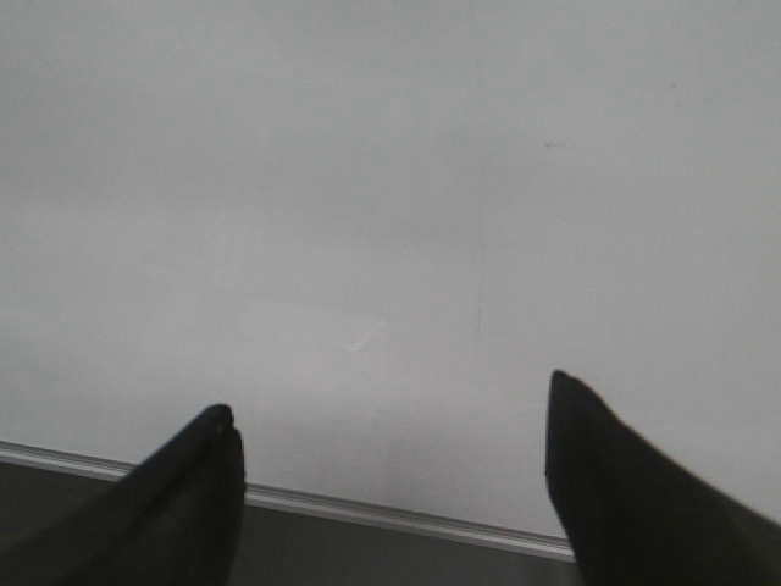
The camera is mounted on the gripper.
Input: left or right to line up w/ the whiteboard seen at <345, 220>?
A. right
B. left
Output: B
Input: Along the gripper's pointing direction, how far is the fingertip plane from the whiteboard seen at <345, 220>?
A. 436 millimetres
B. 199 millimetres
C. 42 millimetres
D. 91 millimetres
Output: B
